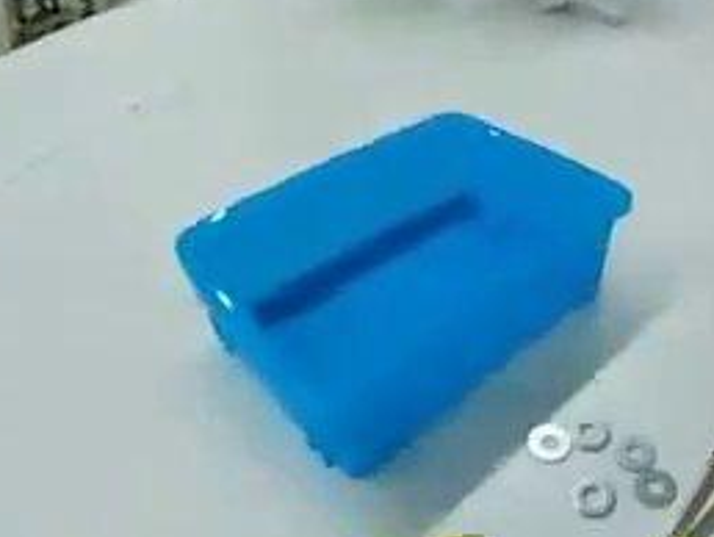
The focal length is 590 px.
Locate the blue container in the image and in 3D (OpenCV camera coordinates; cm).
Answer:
(402, 264), at (2.3, -0.2, 29.1)

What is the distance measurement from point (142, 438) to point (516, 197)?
0.705 ft

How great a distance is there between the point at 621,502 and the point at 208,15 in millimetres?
797

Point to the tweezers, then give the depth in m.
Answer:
(709, 477), 0.176 m

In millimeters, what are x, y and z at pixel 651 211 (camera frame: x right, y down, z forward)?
(170, -34, 307)

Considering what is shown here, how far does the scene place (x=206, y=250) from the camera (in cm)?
24.7

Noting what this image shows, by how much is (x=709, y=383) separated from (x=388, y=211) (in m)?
0.177

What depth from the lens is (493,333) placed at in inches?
8.47

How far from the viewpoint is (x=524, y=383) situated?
228 millimetres

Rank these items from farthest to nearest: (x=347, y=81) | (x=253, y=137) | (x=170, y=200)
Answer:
1. (x=347, y=81)
2. (x=253, y=137)
3. (x=170, y=200)

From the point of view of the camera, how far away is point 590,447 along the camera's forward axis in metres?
0.198

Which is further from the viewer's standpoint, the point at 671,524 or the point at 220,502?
the point at 220,502

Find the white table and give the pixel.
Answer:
(81, 455)

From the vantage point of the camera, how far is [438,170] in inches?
12.16

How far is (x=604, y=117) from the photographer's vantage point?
40.7cm

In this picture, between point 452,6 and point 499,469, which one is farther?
point 452,6

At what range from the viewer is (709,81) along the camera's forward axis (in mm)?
460

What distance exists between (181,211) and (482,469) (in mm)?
252

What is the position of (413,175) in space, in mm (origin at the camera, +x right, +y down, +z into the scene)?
(29, -48, 303)

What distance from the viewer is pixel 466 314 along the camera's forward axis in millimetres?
193
